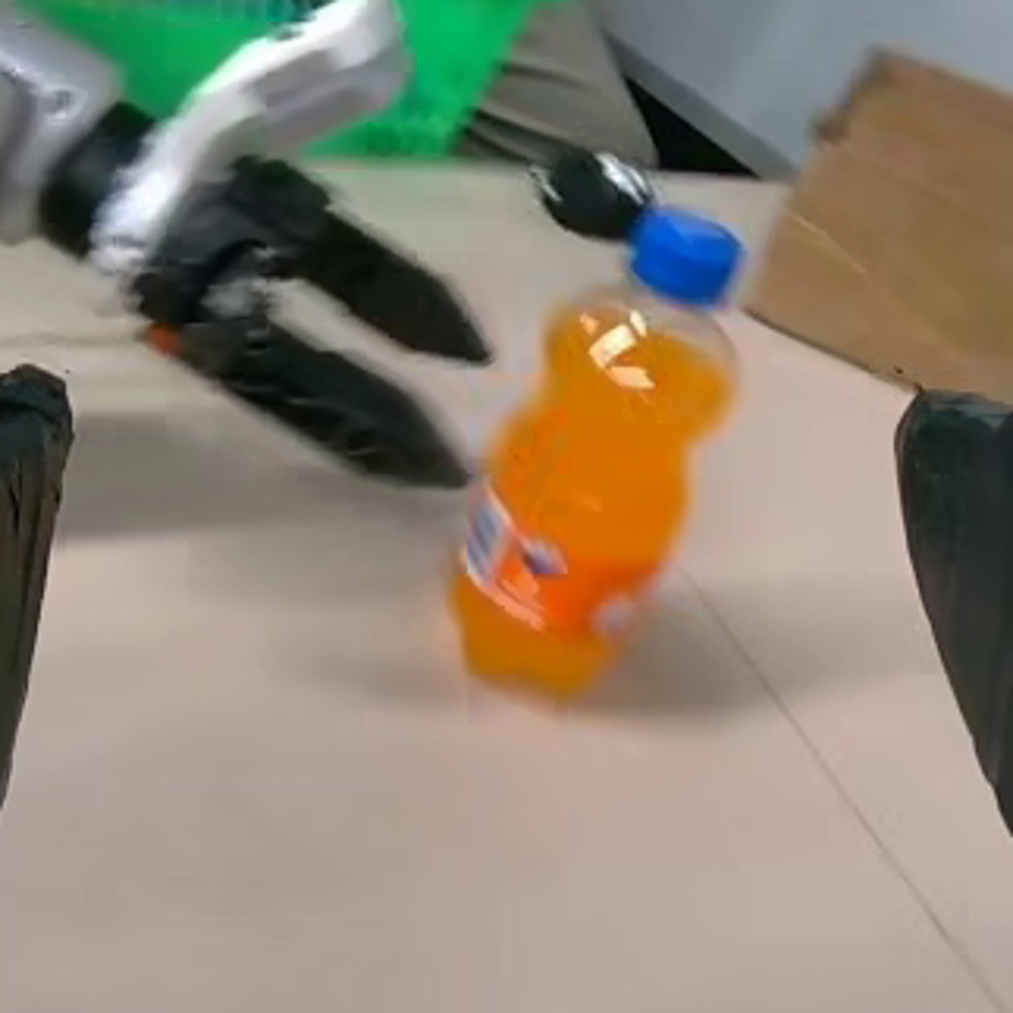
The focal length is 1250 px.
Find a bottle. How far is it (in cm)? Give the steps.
Position in the image: (578, 509)
Opposite edges: (507, 681), (700, 217)
Apparent size = √((700 - 507)² + (681 - 217)²) = 503 px
Actual size ≈ 14.7 cm
Distance from the camera = focal length × actual size / apparent size = 1250 × 14.7 / 503 = 36.5 cm
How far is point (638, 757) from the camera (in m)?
0.359
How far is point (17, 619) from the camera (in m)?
0.089
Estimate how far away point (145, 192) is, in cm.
33.5
